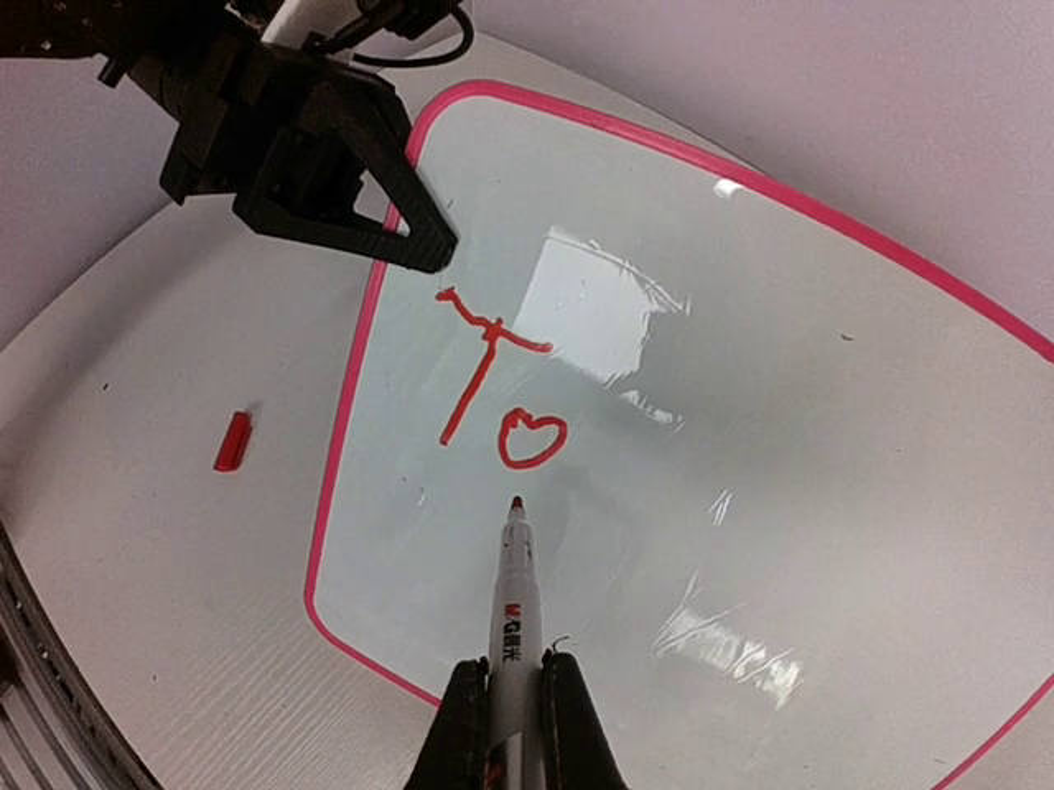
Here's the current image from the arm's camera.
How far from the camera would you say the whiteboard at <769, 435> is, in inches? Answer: about 7.4 in
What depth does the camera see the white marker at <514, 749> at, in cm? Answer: about 7.6 cm
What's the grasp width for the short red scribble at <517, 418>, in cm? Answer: about 2.5 cm
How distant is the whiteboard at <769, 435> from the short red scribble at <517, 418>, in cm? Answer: about 9.5 cm
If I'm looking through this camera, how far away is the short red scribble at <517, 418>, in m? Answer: about 0.217 m
